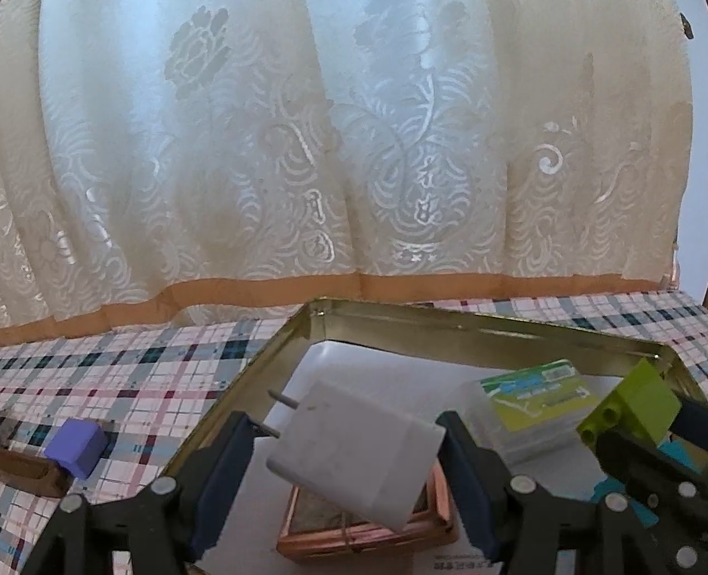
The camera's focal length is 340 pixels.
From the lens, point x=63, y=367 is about 25.9 cm away.
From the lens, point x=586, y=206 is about 29.9 cm away.
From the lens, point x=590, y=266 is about 33.5 cm away.
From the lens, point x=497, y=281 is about 33.7 cm away.
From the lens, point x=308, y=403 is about 10.4 cm away.
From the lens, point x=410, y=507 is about 8.2 cm away.
